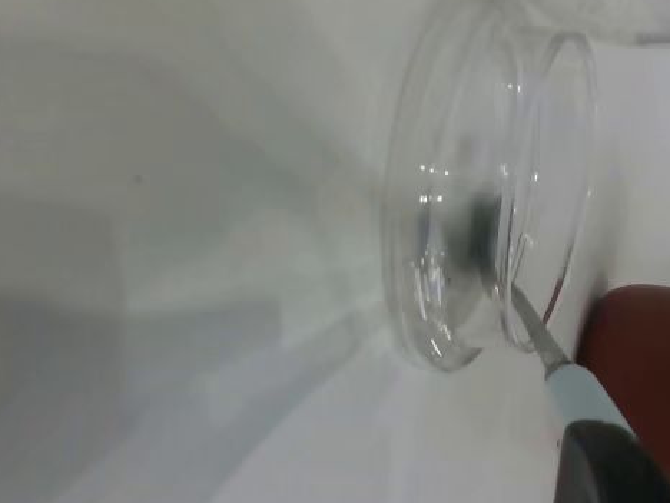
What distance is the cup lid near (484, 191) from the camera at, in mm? 231 millimeters.
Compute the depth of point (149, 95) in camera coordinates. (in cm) 10.4 centimeters.
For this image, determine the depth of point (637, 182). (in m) 0.498 meters.
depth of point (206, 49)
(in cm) 11.3 centimeters.
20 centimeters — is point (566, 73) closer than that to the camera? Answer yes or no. No.
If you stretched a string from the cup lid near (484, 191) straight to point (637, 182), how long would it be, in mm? 297 millimeters.
